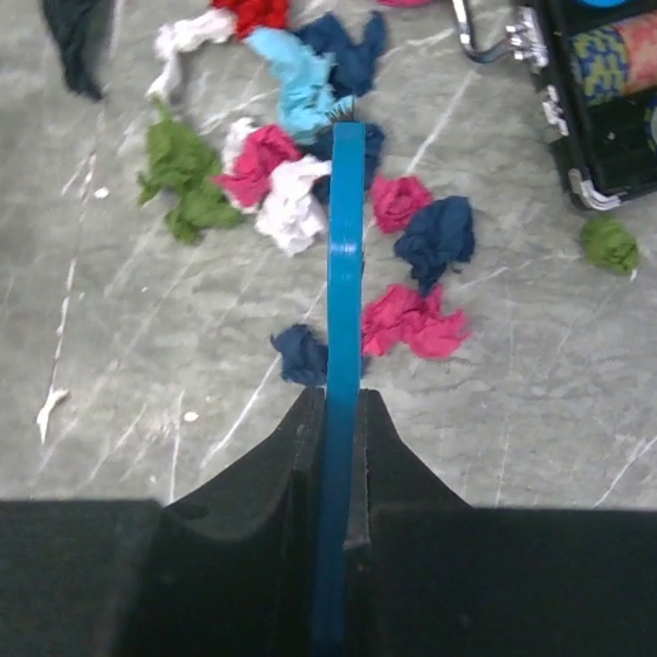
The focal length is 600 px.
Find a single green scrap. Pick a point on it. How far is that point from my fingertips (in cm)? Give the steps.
Where the fingertips would meet: pixel (342, 400), depth ≈ 14.9 cm
Single green scrap: pixel (611, 245), depth ≈ 35.8 cm
Ahead = object depth − fingertip depth = 35.8 − 14.9 = 20.9 cm
Right of the fingertips ≈ 15.5 cm
Down from the fingertips ≈ -6.7 cm
Distance = √(ahead² + right² + down²) = √(20.9² + 15.5² + (-6.7)²) = 26.9 cm
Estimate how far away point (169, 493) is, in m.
0.368
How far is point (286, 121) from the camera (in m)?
0.334
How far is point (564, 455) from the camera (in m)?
0.385
